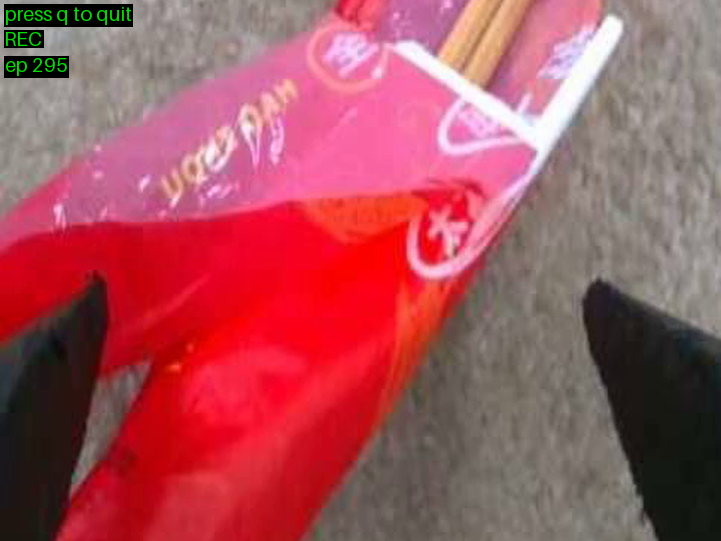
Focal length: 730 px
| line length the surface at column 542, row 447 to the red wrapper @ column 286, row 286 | 7 cm |
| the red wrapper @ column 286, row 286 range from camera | 13 cm |
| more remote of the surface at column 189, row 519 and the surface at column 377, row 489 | The surface at column 377, row 489 |
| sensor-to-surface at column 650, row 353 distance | 12 cm |
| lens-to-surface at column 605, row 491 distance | 16 cm |
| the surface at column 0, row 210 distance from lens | 16 cm |
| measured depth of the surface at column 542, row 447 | 16 cm |
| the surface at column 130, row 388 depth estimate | 15 cm |
